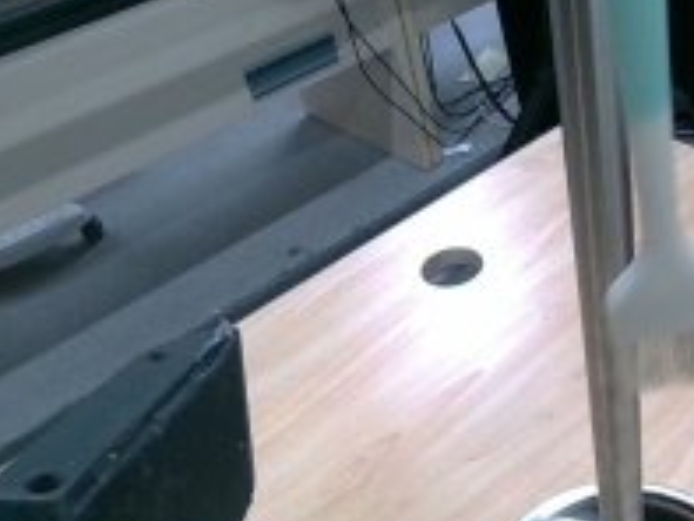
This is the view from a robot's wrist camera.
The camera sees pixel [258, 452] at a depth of fifty centimetres.
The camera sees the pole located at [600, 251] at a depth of twenty-one centimetres.
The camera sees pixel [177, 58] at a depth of one hundred fifty-five centimetres.
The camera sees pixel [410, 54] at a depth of one hundred eighty-two centimetres.
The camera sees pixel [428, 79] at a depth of one hundred eighty-nine centimetres.
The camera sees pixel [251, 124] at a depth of two hundred forty-three centimetres.
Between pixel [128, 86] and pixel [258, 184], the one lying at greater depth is pixel [258, 184].
